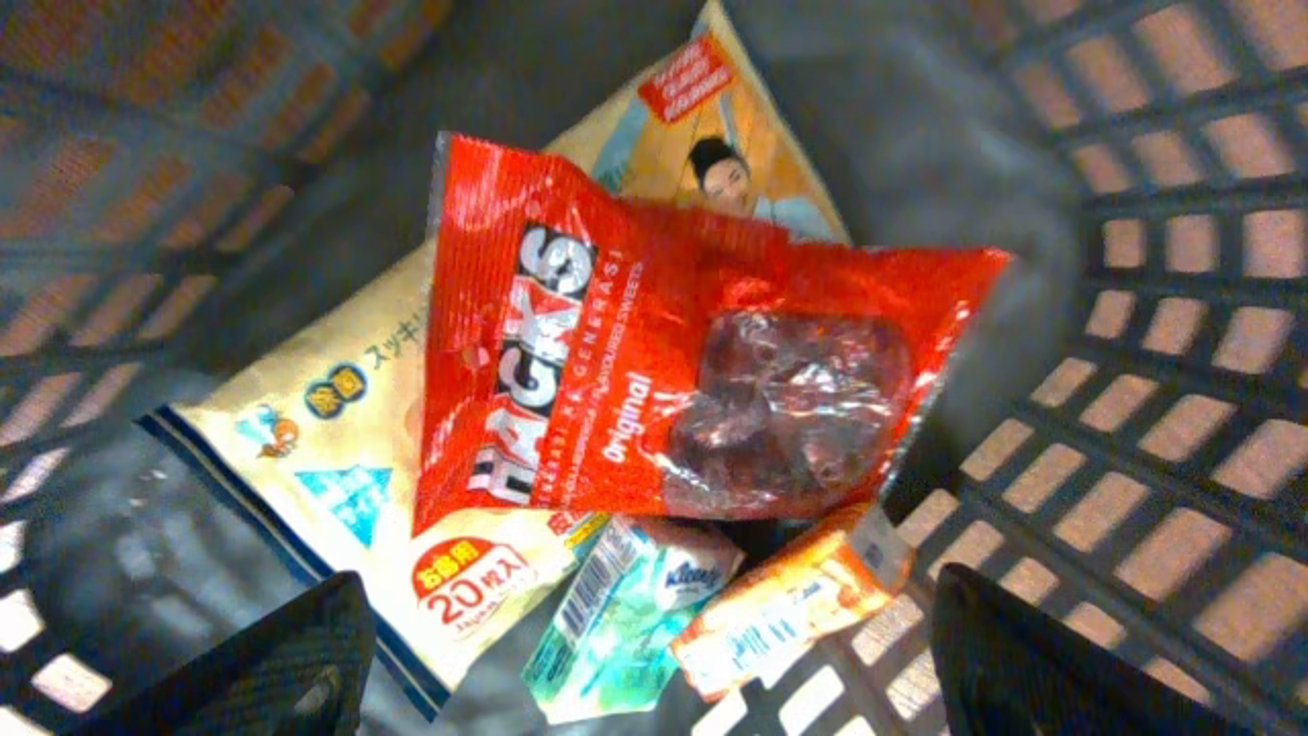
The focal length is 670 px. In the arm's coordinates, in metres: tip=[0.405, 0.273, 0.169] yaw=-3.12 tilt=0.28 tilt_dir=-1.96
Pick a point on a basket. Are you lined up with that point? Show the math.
Basket: pixel (211, 119)
Where the gripper would land: (612, 414)
Offset right in the image: about -0.100 m
Offset up in the image: about 0.079 m
Image right, in the arm's axes = (cos(yaw), sin(yaw)) = (cos(-3.12), sin(-3.12)) = (-1.000, -0.022)
Image up, in the arm's axes = (-sin(yaw), cos(yaw)) = (0.022, -1.000)
Move = offset right * image right + offset up * image up = -0.100 * (-1.000, -0.022) + 0.079 * (0.022, -1.000) = (0.102, -0.077) m
Target = tip + move = (0.405, 0.273) + (0.102, -0.077) = (0.507, 0.196) m
Length of the move = sqrt(0.102^2 + (-0.077)^2) = 0.128 m
Lined up (within 0.02 m)? 0.128 >= 0.02, so no
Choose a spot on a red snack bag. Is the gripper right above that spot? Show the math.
Red snack bag: pixel (687, 364)
Where the gripper would land: (612, 414)
Offset right in the image: about 0.021 m
Offset up in the image: about 0.016 m
Image right, in the arm's axes = (cos(yaw), sin(yaw)) = (cos(-3.12), sin(-3.12)) = (-1.000, -0.022)
Image up, in the arm's axes = (-sin(yaw), cos(yaw)) = (0.022, -1.000)
Move = offset right * image right + offset up * image up = 0.021 * (-1.000, -0.022) + 0.016 * (0.022, -1.000) = (-0.021, -0.016) m
Target = tip + move = (0.405, 0.273) + (-0.021, -0.016) = (0.384, 0.257) m
Length of the move = sqrt((-0.021)^2 + (-0.016)^2) = 0.026 m
Lined up (within 0.02 m)? 0.026 >= 0.02, so no
